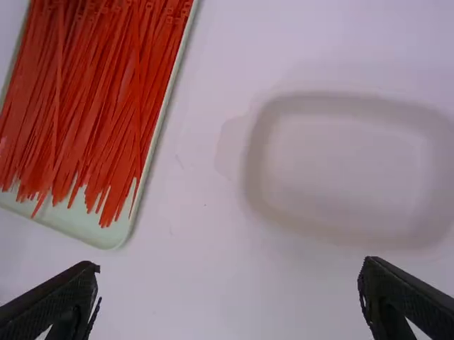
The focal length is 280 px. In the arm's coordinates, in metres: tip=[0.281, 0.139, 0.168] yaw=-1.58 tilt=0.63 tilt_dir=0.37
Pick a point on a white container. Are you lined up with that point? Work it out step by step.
White container: at (340, 171)
Where the gripper would land if lowered straight down: (280, 230)
Offset right in the picture ≈ 0.061 m
Offset up in the picture ≈ 0.060 m
Picture right, in the arm's axes = (cos(yaw), sin(yaw)) = (cos(-1.58), sin(-1.58)) = (-0.009, -1.000)
Picture up, in the arm's axes = (-sin(yaw), cos(yaw)) = (1.000, -0.009)
Move = offset right · picture right + offset up · picture up = 0.061 · (-0.009, -1.000) + 0.060 · (1.000, -0.009) = (0.059, -0.062) m
Target = tip + move = (0.281, 0.139) + (0.059, -0.062) = (0.340, 0.077) m
Distance to move = √(0.059² + (-0.062)²) = 0.086 m
Lined up (within 0.02 m)? 0.086 ≥ 0.02, so no
